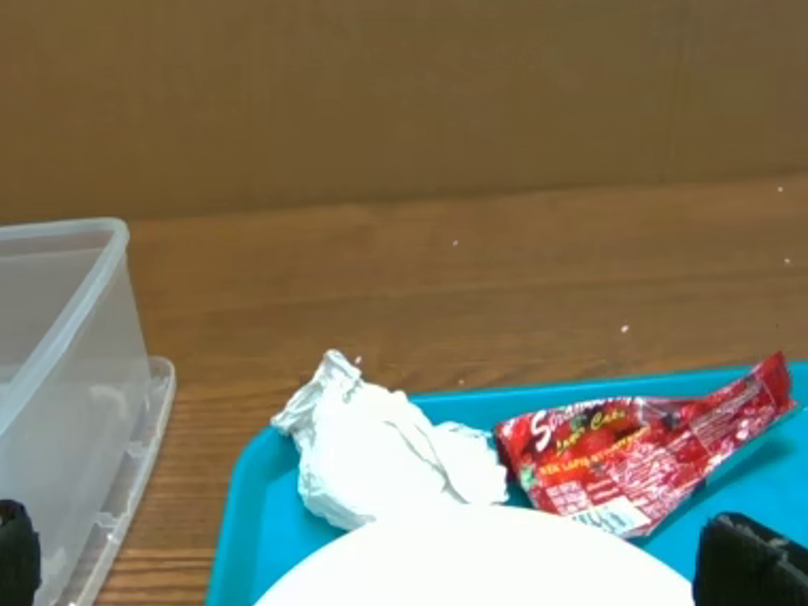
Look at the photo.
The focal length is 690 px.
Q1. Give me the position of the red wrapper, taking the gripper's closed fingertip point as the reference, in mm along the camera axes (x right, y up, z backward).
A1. (108, -39, -211)

